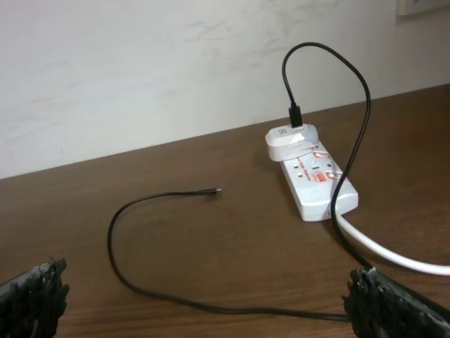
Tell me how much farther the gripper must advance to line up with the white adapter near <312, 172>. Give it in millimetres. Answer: approximately 272 millimetres
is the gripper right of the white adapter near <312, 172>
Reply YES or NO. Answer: NO
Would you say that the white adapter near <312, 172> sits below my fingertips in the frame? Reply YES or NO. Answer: NO
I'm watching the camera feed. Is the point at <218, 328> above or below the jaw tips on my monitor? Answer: below
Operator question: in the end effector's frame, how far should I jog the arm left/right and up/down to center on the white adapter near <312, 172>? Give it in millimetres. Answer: right by 127 millimetres, down by 91 millimetres
